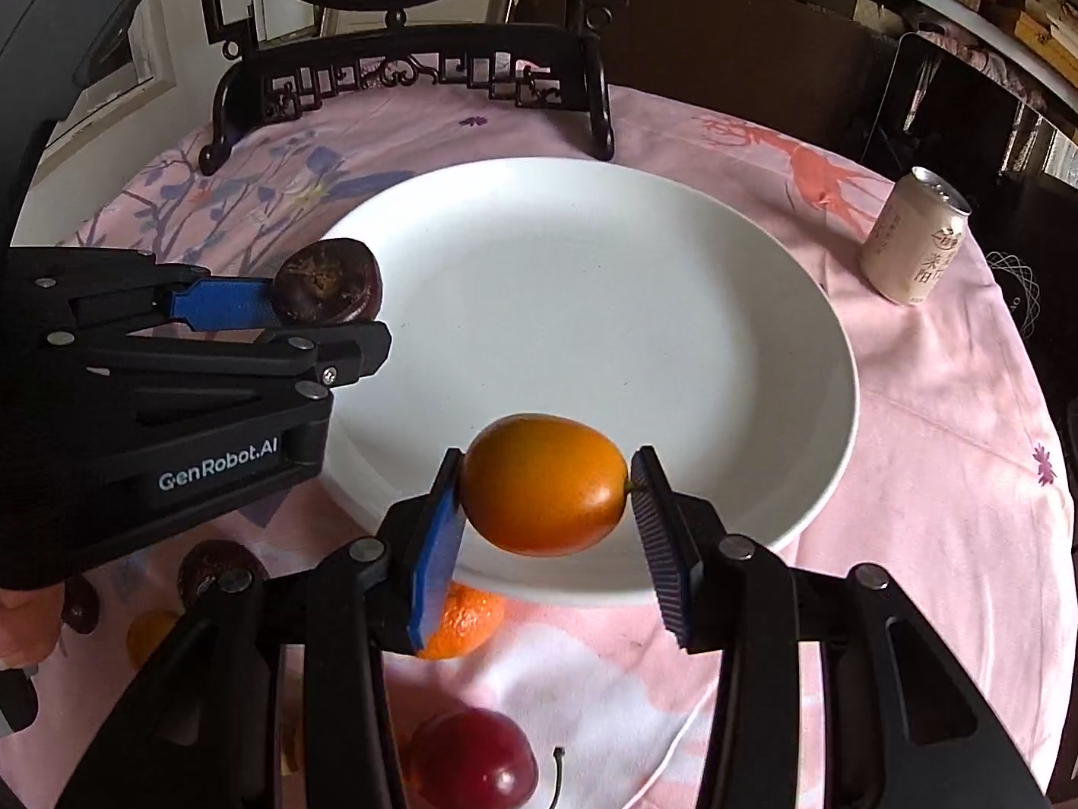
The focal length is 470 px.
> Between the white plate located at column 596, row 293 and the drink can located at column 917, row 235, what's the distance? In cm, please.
roughly 22.3 cm
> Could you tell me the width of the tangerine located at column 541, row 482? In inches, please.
Around 1.5 in across.
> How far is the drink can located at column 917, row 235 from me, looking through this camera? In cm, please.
Roughly 23.5 cm from the viewpoint.
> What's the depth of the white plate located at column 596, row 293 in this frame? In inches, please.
The white plate located at column 596, row 293 sits about 9.6 in away.
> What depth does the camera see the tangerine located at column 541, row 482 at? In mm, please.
It's 95 mm away.
